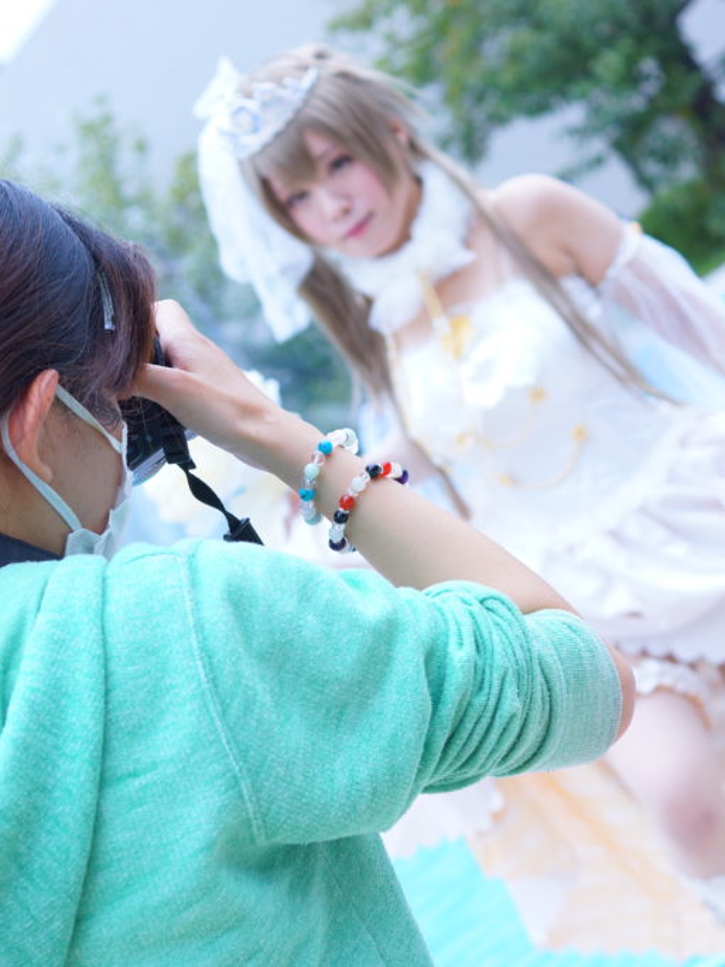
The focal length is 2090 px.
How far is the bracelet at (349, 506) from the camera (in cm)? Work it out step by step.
Opposite edges: (395, 462), (328, 546)
True size ~ 6.2 cm
Apparent size = sqrt((395 - 328)**2 + (546 - 462)**2) = 107 px
Depth = focal length * true size / apparent size = 2090 * 6.2 / 107 = 121.1 cm
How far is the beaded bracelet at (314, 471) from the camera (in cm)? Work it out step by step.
Opposite edges: (352, 429), (302, 519)
True size ~ 6.0 cm
Apparent size = sqrt((352 - 302)**2 + (519 - 429)**2) = 103 px
Depth = focal length * true size / apparent size = 2090 * 6.0 / 103 = 121.7 cm
